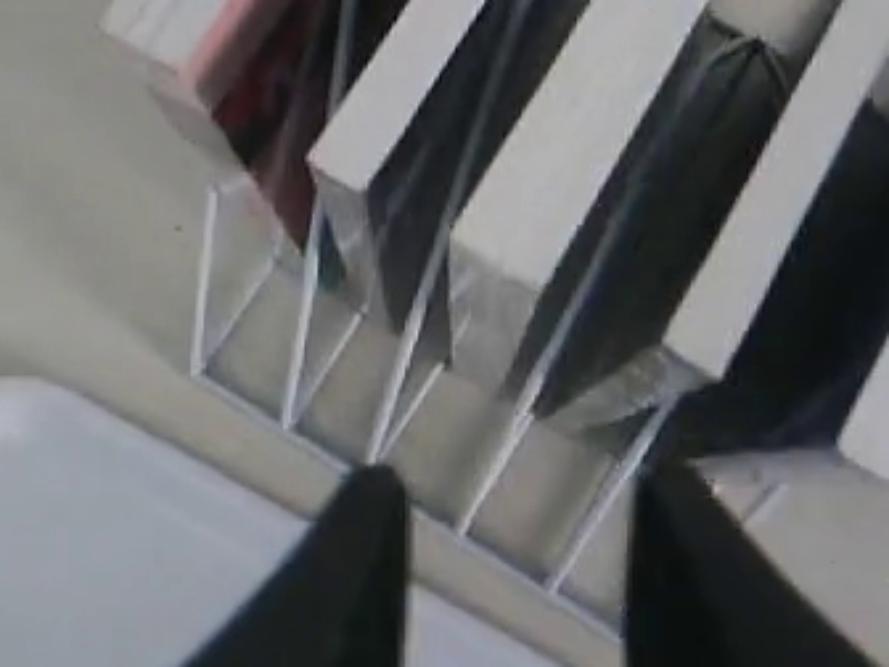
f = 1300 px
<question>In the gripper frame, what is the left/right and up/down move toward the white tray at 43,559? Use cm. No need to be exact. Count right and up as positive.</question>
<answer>(-14, -16)</answer>
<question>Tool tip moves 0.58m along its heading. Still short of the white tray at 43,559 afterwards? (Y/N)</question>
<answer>N</answer>
